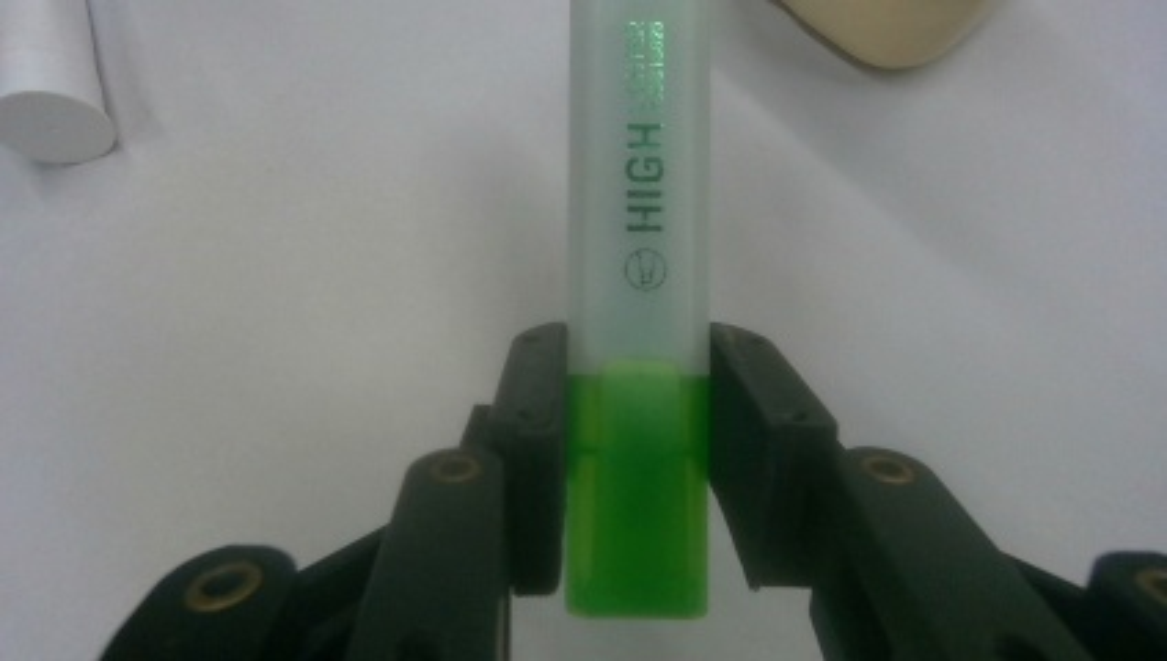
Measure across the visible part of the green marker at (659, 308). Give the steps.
Real size ≈ 1.9 cm
Edge pixels: (572, 308), (707, 308)
Size in the image = 707 − 572 = 135 px
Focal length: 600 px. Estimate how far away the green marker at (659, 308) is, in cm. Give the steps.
Distance from the camera = focal length × real size ÷ size in the image = 600 × 1.9 ÷ 135 = 8.4 cm
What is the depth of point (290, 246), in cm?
17.1
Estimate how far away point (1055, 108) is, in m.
0.193
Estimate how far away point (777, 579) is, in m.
0.075
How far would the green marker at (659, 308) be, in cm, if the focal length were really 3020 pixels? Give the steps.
Distance from the camera = focal length × real size ÷ size in the image = 3020 × 1.9 ÷ 135 = 42.5 cm
